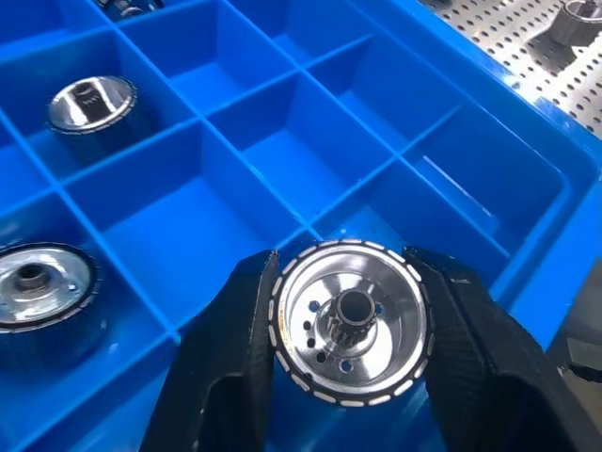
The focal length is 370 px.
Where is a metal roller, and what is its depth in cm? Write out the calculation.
Pixel: (352, 336)
Edges: (333, 242), (365, 405)
Size in the image = √((365 - 333)² + (405 - 242)²) = 166 px
True size ≈ 3.8 cm
Distance from the camera = focal length · true size / size in the image = 370 · 3.8 / 166 = 8.5 cm
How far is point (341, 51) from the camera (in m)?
0.17
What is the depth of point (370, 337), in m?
0.09
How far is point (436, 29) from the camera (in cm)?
16.4
